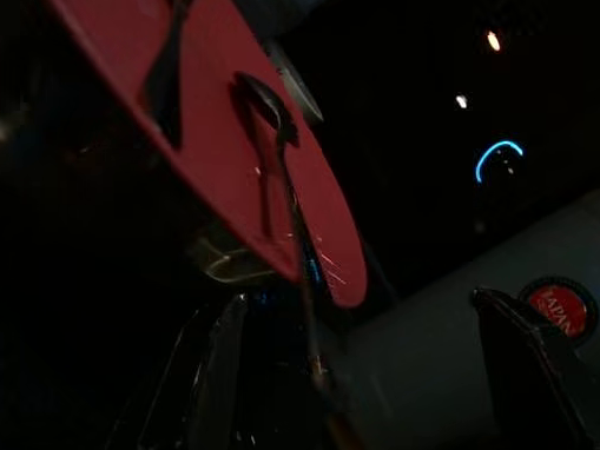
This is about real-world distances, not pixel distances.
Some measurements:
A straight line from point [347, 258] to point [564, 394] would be 15.1cm long.
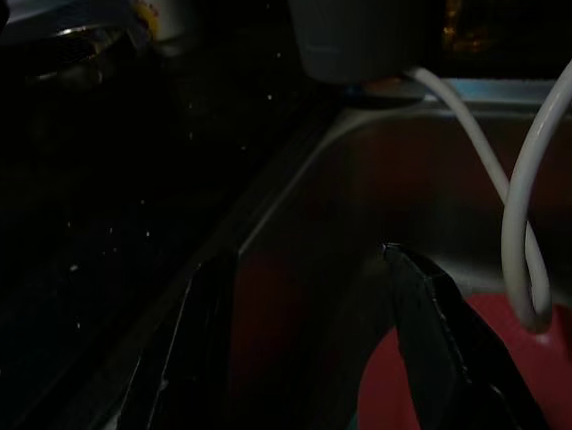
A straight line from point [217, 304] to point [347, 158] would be 29.4cm long.
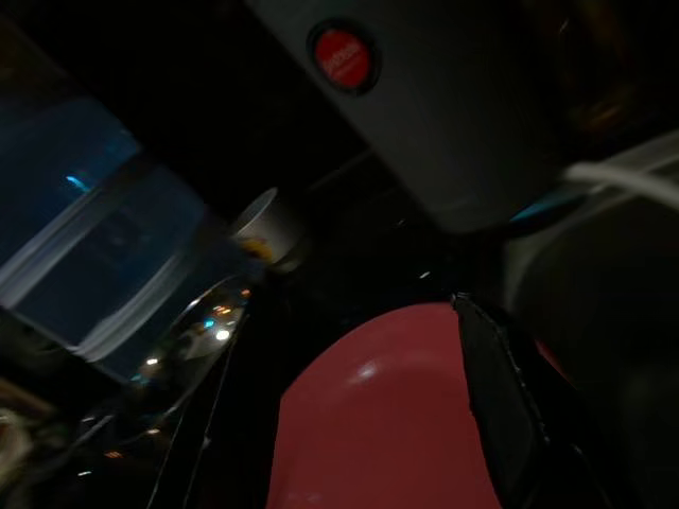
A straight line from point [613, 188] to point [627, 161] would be 2.0cm long.
